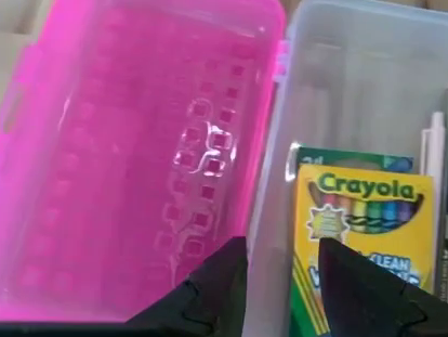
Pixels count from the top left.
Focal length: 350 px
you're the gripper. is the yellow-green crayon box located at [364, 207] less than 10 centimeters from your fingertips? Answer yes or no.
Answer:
Yes
